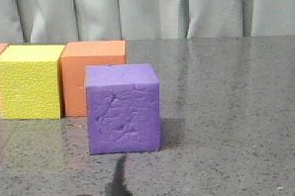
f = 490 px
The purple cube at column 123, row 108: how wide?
5.7 centimetres
